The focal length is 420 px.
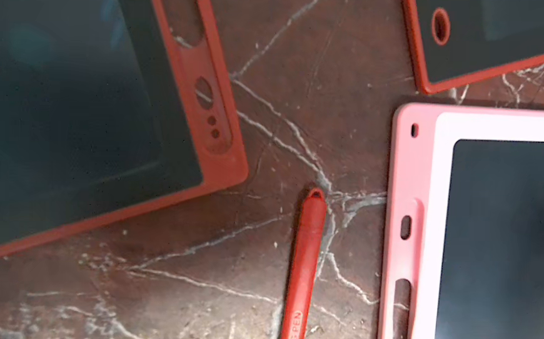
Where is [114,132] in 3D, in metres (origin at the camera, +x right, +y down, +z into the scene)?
(-0.046, -0.009, 0.133)

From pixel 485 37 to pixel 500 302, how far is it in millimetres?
102

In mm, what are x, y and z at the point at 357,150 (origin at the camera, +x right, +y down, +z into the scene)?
(32, -6, 154)

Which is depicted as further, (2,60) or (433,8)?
(433,8)

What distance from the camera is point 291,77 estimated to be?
0.146 m

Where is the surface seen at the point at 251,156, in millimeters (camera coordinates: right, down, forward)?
(-6, -3, 146)

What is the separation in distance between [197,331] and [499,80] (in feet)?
0.480

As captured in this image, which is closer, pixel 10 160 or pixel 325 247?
pixel 10 160

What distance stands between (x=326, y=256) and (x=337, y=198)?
0.021 metres

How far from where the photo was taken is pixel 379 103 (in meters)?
0.154

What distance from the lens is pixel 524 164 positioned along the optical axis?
0.166 m

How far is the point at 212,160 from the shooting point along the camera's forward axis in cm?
13.9

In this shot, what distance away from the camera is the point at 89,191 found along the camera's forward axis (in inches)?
5.22

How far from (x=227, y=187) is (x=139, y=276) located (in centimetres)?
4.0

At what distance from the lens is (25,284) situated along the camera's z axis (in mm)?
133

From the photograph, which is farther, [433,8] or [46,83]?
[433,8]

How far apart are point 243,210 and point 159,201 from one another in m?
0.028

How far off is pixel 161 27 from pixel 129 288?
0.253ft

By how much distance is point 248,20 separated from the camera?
5.60 inches

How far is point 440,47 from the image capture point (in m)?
0.153

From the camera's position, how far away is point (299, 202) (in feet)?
0.494
